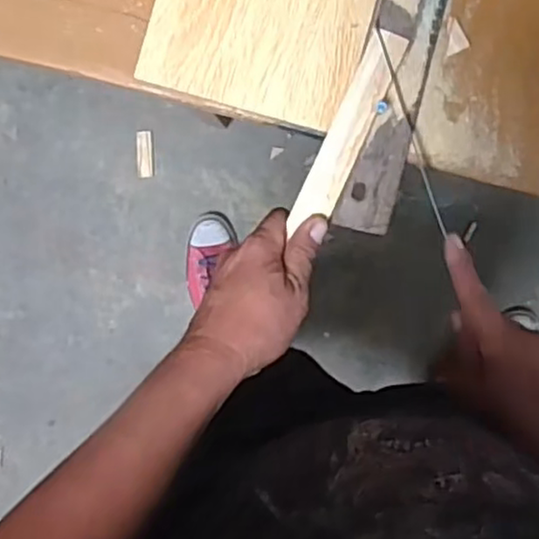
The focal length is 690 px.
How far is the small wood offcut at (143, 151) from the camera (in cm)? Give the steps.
Opposite edges: (143, 130), (146, 179)
Real span: about 9.2 cm
Span in the image = sqrt((146 - 143)^2 + (179 - 130)^2) = 49 px
Distance = focal length * real span / span in the image = 690 * 9.2 / 49 = 129.6 cm
